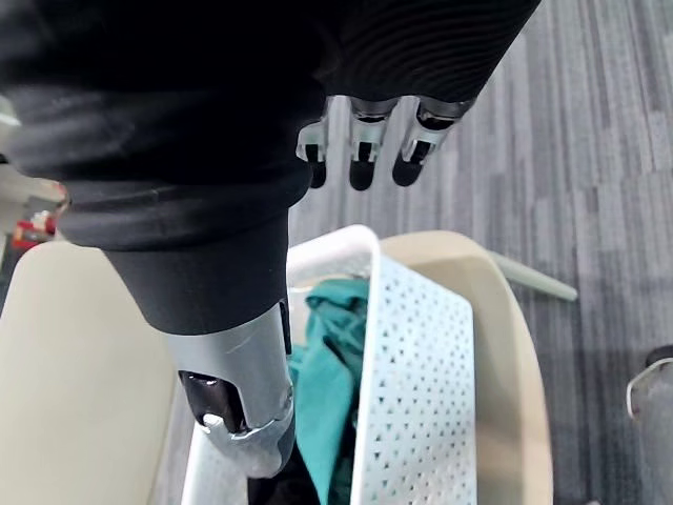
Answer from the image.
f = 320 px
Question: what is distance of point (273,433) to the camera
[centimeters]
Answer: 8.2 cm

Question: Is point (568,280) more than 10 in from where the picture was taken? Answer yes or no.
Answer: yes

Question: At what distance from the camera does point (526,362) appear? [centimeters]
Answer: 25.0 cm

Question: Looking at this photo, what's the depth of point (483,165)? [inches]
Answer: 28.8 in

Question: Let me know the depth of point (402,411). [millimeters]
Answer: 194 mm

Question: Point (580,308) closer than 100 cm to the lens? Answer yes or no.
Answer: yes

